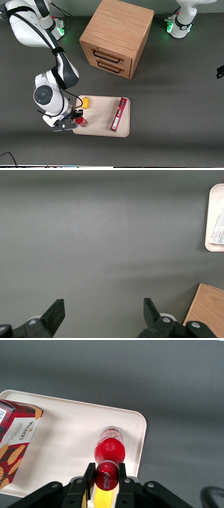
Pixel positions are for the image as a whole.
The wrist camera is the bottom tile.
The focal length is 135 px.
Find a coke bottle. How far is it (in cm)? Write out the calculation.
Position in the image: (109, 453)
Edge pixels: (95, 459), (124, 459)
Size in pixels = 124 - 95 = 29 px
Actual size: about 4.2 cm
Depth = focal length * actual size / size in pixels = 135 * 4.2 / 29 = 19.6 cm
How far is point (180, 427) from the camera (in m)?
0.332
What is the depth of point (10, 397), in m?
0.349
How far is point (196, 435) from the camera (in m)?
0.331
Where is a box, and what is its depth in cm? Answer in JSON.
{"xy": [16, 445], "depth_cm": 31.3}
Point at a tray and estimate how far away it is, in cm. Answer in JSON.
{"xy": [70, 438], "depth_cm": 34.7}
